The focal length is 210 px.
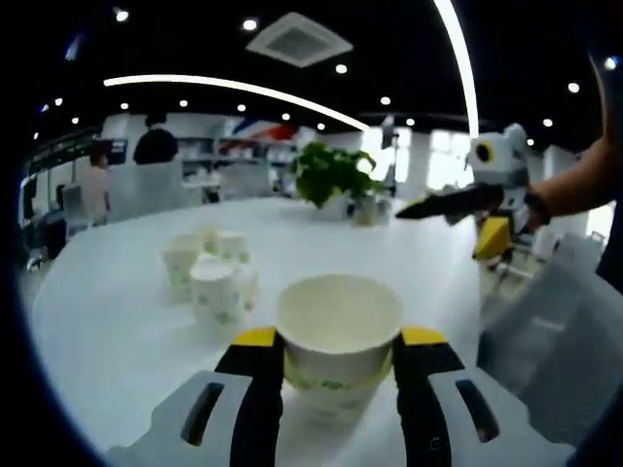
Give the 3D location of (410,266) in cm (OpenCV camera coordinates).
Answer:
(17.6, 6.0, 44.8)

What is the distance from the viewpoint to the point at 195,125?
357.7 cm

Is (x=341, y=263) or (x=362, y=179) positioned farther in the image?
(x=362, y=179)

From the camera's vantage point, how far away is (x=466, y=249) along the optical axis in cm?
60.0

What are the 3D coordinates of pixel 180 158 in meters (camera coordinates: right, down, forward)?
(-3.496, -1.872, 3.530)

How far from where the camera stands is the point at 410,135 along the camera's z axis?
15.808ft

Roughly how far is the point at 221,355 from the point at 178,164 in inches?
42.49

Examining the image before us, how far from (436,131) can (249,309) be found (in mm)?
5771

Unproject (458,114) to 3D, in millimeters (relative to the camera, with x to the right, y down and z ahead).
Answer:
(2813, -2802, 3370)

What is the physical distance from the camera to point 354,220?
803mm

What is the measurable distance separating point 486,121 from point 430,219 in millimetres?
4210

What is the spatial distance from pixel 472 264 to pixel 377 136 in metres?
5.835

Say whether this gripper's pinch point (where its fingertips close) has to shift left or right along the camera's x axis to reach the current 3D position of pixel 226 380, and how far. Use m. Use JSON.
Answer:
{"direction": "left", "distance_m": 0.037}

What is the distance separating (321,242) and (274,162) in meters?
5.619

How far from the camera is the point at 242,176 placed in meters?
2.498

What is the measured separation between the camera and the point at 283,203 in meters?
1.098

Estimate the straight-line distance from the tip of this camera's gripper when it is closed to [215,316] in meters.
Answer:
0.130

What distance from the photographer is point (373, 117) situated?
508.5 centimetres

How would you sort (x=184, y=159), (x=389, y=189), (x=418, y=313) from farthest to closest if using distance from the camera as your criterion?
(x=184, y=159) → (x=389, y=189) → (x=418, y=313)

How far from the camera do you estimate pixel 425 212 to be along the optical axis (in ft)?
0.906

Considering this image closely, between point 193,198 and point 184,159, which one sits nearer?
point 193,198

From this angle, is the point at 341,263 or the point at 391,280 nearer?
the point at 391,280

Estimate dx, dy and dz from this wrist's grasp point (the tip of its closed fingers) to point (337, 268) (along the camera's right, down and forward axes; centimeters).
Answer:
(1.1, 0.6, 28.7)

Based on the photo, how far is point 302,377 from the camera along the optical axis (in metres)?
0.091

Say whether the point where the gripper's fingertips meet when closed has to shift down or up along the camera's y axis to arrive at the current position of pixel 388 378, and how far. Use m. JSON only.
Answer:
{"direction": "down", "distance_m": 0.090}

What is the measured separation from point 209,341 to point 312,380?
170 millimetres

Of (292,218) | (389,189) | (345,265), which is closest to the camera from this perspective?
(345,265)
